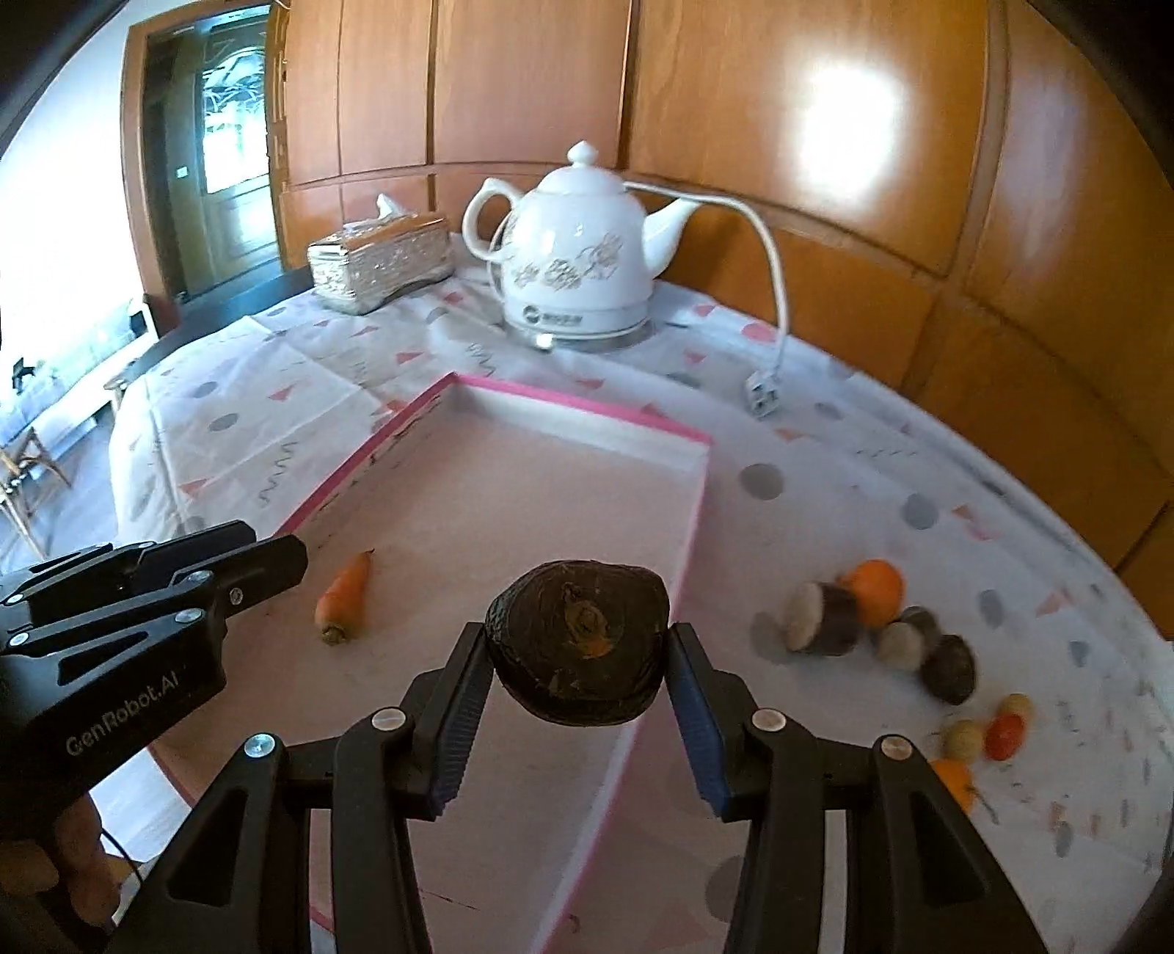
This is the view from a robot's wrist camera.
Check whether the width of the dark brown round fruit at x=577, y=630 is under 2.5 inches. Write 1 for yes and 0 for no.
1

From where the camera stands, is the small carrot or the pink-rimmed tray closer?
small carrot

